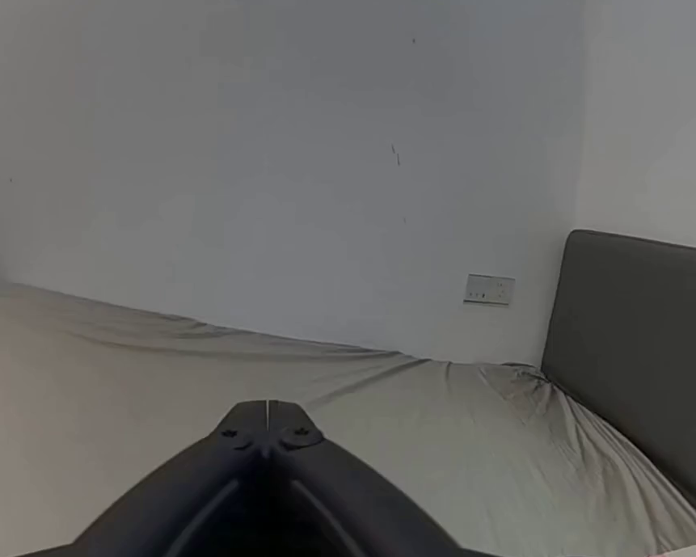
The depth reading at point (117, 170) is 1.37 meters.
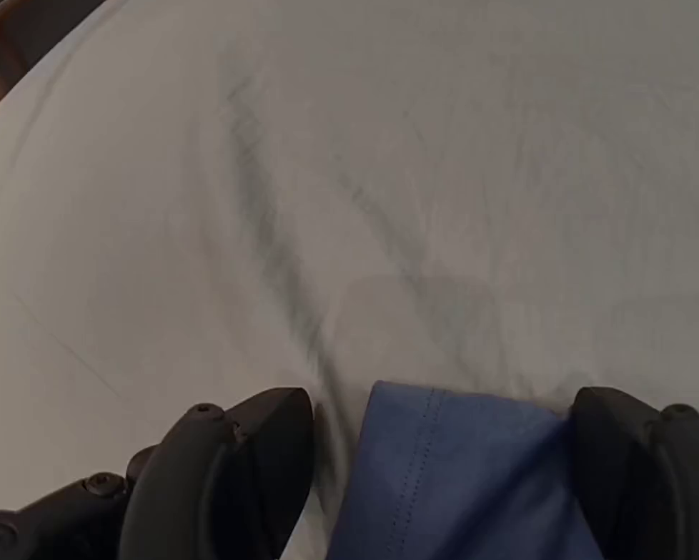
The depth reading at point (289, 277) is 0.14 meters.
